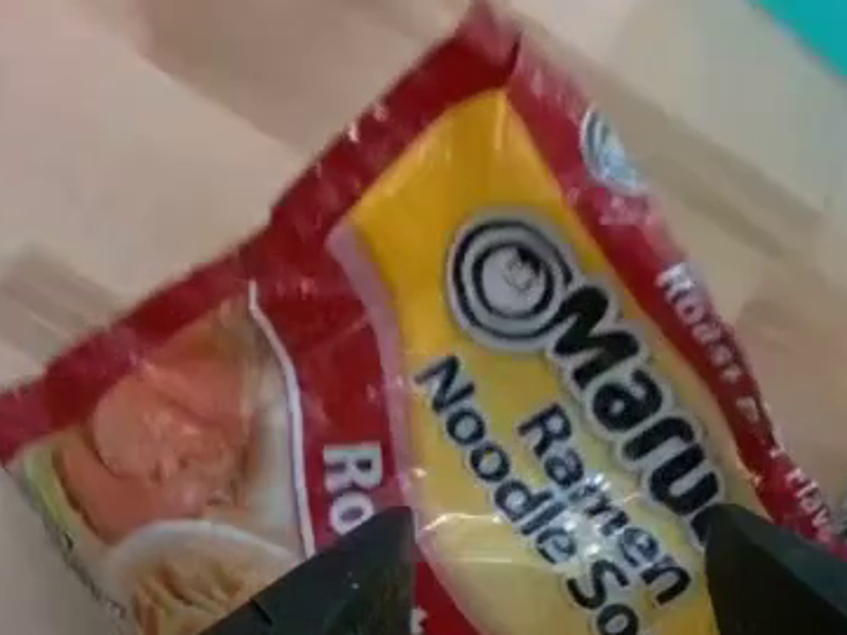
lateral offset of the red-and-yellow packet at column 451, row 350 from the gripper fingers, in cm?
left 2.0
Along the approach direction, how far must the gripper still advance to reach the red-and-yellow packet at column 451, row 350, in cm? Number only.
2.1
